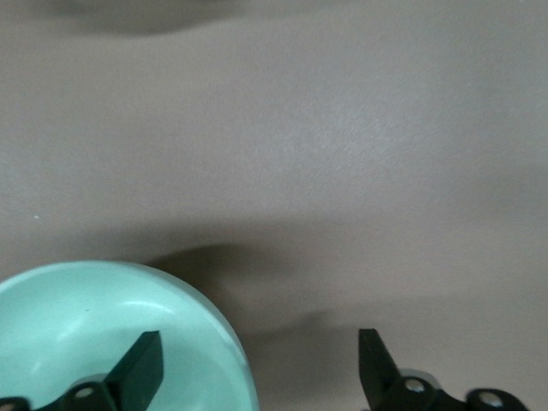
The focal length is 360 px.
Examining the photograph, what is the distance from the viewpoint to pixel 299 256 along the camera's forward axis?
0.623ft

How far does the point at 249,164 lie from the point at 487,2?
0.150 metres

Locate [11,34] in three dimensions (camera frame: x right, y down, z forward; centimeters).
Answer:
(-13.4, -8.7, 18.6)

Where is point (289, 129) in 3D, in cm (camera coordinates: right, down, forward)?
(0.8, -3.9, 18.7)

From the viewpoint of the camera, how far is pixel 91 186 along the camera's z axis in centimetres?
18.9

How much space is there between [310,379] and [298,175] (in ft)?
0.365

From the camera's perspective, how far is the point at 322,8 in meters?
0.183

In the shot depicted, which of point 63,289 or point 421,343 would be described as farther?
point 421,343

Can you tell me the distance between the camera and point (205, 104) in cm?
18.6

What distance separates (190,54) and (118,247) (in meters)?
0.108

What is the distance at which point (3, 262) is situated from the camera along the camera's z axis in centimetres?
19.2

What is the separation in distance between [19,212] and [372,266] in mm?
189

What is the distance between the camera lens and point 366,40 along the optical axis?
0.603ft

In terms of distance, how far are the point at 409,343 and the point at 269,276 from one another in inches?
3.35

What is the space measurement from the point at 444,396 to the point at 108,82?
0.200 m

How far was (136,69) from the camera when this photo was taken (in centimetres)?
18.6

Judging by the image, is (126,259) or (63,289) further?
(126,259)

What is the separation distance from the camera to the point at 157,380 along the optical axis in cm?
14.6

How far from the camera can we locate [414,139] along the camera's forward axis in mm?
186

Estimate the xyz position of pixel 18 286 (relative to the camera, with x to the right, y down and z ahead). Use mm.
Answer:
(-104, 33, 147)
